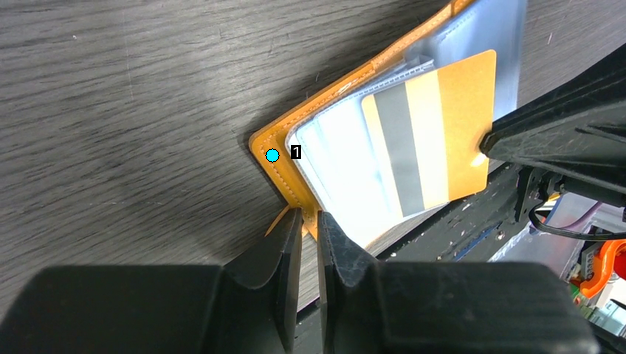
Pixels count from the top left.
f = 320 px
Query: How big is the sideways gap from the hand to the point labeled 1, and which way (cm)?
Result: 1.3 left
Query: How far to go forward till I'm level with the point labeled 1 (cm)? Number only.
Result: 0.7
